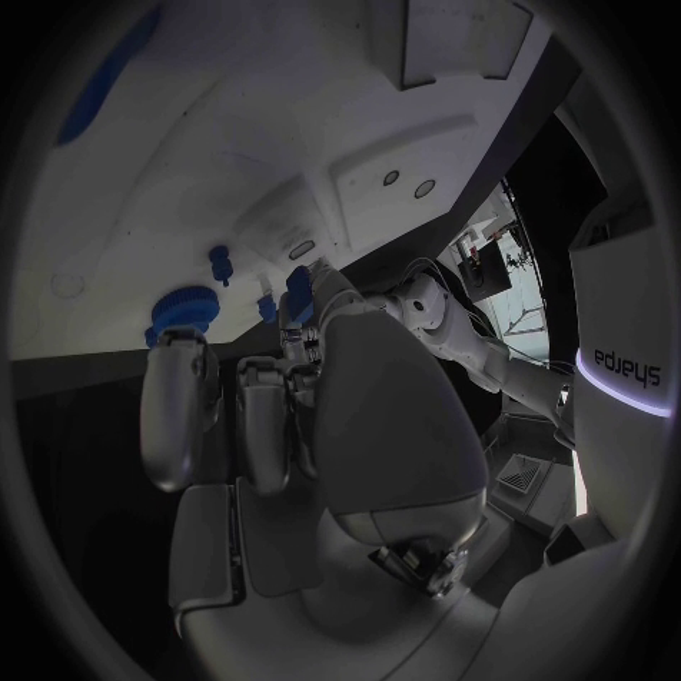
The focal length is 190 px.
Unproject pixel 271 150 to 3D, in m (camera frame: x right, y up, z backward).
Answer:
(-0.033, 0.073, -0.071)

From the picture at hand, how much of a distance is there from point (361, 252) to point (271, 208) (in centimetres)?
16.1

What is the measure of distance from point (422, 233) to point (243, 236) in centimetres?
28.5

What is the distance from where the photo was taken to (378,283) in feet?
1.595

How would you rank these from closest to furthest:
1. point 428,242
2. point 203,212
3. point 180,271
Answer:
point 203,212 → point 180,271 → point 428,242

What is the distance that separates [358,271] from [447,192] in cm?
17.3

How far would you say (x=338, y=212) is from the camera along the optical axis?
143 millimetres

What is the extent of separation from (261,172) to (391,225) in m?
0.159

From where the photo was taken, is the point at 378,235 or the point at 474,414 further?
the point at 474,414

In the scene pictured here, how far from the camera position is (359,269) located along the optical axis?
0.309m

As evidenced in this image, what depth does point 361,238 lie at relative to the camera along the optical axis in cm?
19.2

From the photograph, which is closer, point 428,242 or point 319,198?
point 319,198

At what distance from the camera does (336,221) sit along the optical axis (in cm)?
15.3

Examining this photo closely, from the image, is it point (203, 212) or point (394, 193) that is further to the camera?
point (394, 193)

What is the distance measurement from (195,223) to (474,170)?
10.08 inches

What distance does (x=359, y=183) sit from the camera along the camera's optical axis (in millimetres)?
112

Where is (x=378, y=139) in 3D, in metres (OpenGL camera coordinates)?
(0.024, 0.097, -0.090)

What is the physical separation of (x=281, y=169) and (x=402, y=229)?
0.602ft

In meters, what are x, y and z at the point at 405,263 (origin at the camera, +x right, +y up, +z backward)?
(0.153, 0.144, -0.422)

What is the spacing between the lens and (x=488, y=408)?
1217mm

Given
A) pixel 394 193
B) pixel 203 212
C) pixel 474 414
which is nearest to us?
pixel 203 212

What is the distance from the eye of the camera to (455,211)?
254 millimetres

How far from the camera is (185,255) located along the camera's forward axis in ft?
0.305
